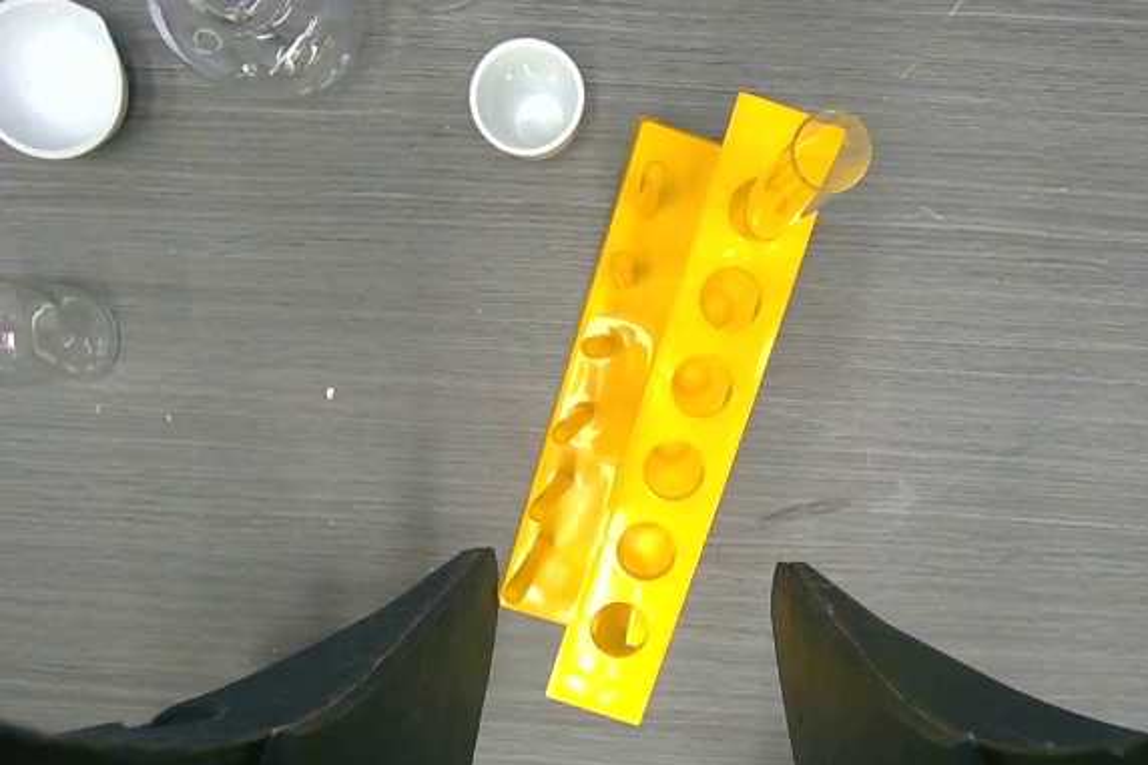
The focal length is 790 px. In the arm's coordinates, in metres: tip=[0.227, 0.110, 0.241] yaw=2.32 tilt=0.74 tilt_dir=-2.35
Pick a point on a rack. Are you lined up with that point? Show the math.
Rack: at (683, 382)
Going straight down, the gripper lands at: (651, 480)
Gap right in the picture ≈ 0.011 m
Gap up in the picture ≈ 0.035 m
Picture right, in the arm's axes = (cos(yaw), sin(yaw)) = (cos(2.32), sin(2.32)) = (-0.681, 0.732)
Picture up, in the arm's axes = (-sin(yaw), cos(yaw)) = (-0.732, -0.681)
Move = gap right · picture right + gap up · picture up = 0.011 · (-0.681, 0.732) + 0.035 · (-0.732, -0.681) = (-0.033, -0.016) m
New position = tip + move = (0.227, 0.110) + (-0.033, -0.016) = (0.194, 0.094) m
Distance to move = √((-0.033)² + (-0.016)²) = 0.037 m
Lined up (within 0.02 m)? 0.037 ≥ 0.02, so no
